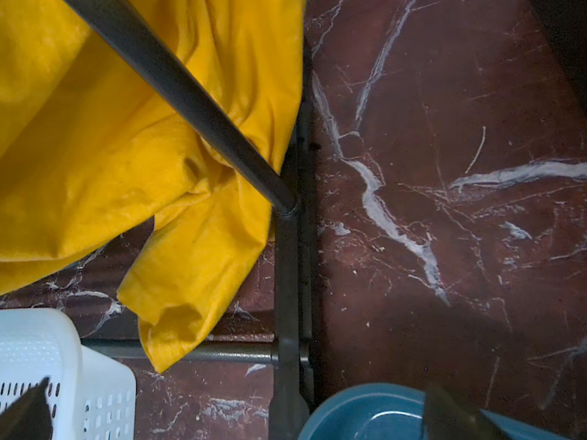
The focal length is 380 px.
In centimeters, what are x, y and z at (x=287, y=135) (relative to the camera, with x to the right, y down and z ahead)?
(-0.6, -5.5, 26.3)

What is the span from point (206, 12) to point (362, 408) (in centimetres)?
22.8

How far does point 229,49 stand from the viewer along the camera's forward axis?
215mm

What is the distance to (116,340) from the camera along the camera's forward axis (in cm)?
32.4

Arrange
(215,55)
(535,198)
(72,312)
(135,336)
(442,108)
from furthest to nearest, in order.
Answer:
(72,312)
(135,336)
(442,108)
(535,198)
(215,55)

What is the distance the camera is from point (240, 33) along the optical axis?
0.707ft

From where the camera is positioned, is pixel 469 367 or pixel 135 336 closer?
pixel 469 367

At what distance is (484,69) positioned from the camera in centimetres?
29.2

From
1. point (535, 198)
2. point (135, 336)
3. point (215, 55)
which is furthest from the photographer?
point (135, 336)

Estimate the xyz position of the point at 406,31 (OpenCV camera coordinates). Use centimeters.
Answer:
(9.0, -14.5, 31.8)

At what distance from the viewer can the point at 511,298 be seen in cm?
25.3

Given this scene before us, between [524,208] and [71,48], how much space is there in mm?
266

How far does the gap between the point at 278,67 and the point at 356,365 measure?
18.8 centimetres

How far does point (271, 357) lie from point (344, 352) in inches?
1.95

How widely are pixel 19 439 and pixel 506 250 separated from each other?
264 mm

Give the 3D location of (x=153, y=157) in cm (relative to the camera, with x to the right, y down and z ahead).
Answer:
(-8.0, -3.3, 20.4)

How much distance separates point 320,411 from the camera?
203 mm

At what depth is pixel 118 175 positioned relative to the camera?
194mm

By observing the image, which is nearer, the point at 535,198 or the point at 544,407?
the point at 544,407

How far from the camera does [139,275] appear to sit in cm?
30.1

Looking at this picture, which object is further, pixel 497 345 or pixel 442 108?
pixel 442 108

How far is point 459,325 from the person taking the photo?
0.845 ft

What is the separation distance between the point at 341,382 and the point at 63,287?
282mm
